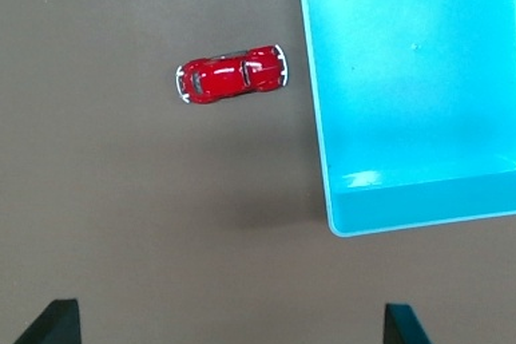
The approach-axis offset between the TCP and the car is three hundred sixty-seven millimetres.
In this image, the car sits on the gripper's left.
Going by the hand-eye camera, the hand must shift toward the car up.
